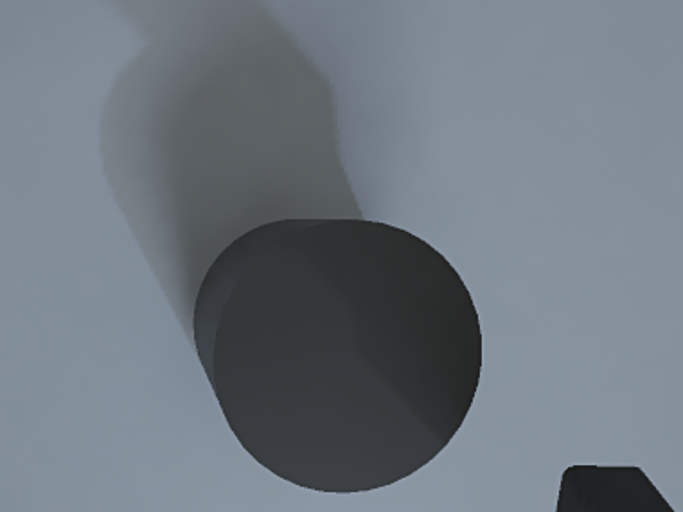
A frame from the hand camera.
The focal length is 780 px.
> So how far is the cylinder at (338, 351) from point (58, 11)? No need to be exact.
0.08 m
> What's the depth to point (527, 284)? No need to be exact.
0.17 m
> Depth of point (480, 232) minus depth of the cylinder at (338, 351)? No need to be exact.
0.05 m
> How much extra depth does point (62, 423) have over point (333, 270)? No need to be exact.
0.03 m
> distance from camera to point (65, 203)? No need to be exact.
0.15 m
> How far off is point (58, 11) from whoever took this picture? No need to be exact.
0.15 m
> Can you tell how far point (565, 69) is from the camera? No need to be exact.
0.17 m
